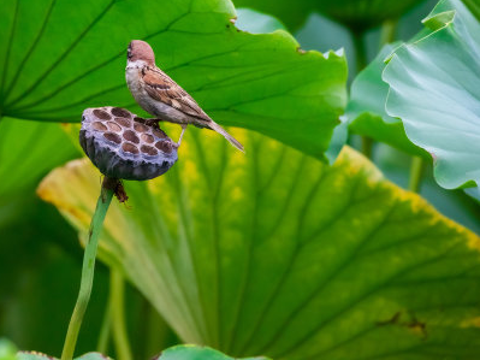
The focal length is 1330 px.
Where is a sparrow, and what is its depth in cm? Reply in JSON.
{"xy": [165, 94], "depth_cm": 112.6}
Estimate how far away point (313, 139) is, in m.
1.323
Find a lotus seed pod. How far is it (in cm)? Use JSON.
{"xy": [125, 145], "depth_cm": 104.1}
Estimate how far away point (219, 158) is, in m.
1.466
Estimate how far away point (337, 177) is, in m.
1.441
